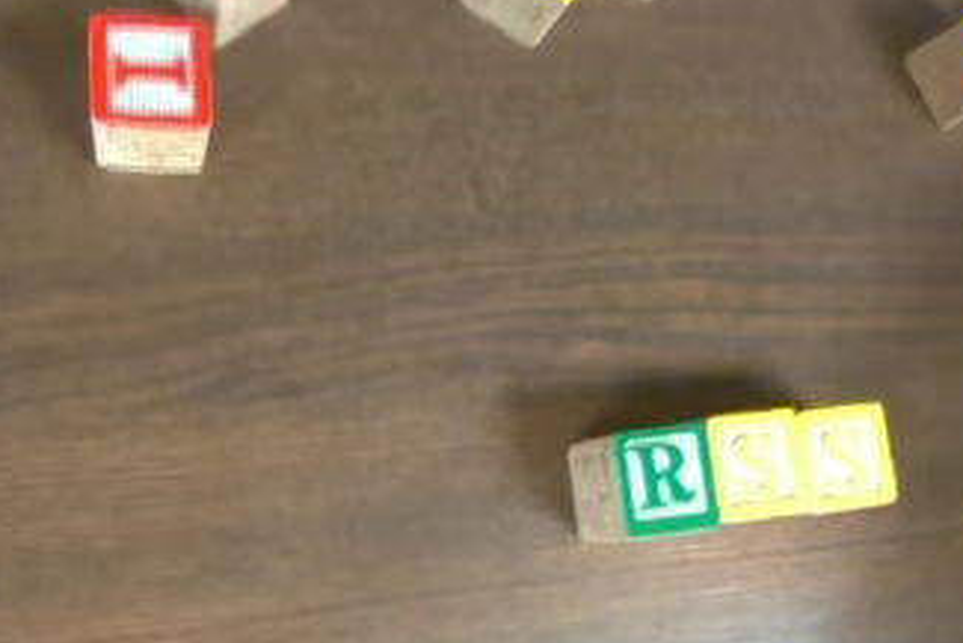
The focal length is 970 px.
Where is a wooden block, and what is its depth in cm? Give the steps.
Pixel: (149, 51)
Endpoints: (151, 16), (151, 170)
Apparent span = 170 − 16 = 154 px
Real span ≈ 4.0 cm
Depth = focal length × real span ÷ apparent span = 970 × 4.0 ÷ 154 = 25.2 cm
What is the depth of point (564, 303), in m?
0.30
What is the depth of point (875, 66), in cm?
34.4
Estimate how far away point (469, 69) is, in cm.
30.6
